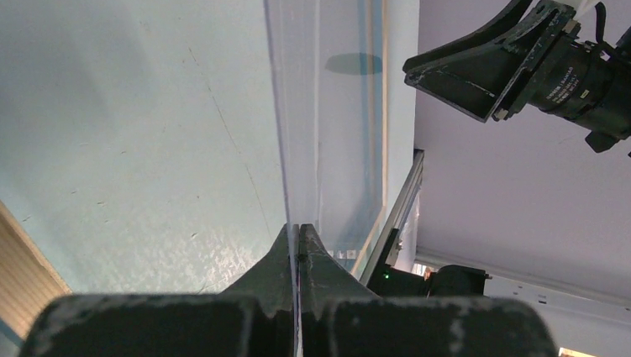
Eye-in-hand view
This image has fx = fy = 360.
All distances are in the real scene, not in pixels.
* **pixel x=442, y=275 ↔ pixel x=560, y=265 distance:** 43.5 centimetres
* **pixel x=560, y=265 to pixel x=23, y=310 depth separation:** 67.2 centimetres
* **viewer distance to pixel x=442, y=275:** 51.4 centimetres
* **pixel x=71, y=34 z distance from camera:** 11.1 centimetres
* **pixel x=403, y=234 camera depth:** 67.9 centimetres
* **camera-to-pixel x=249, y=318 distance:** 3.4 centimetres
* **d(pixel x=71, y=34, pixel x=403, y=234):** 63.5 centimetres
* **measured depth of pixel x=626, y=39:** 31.2 centimetres
